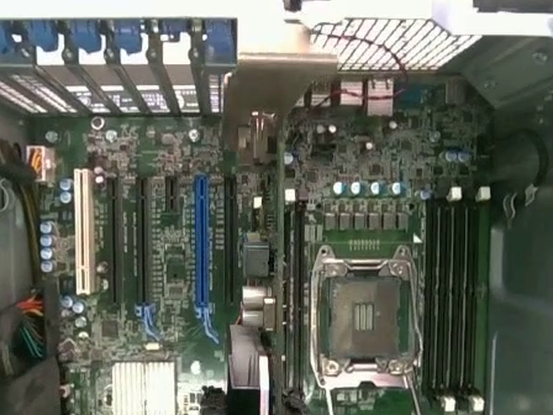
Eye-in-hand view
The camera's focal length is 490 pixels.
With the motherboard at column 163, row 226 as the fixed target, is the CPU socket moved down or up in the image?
up
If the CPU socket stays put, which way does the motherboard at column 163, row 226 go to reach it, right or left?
right
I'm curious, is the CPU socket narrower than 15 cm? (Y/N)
Y
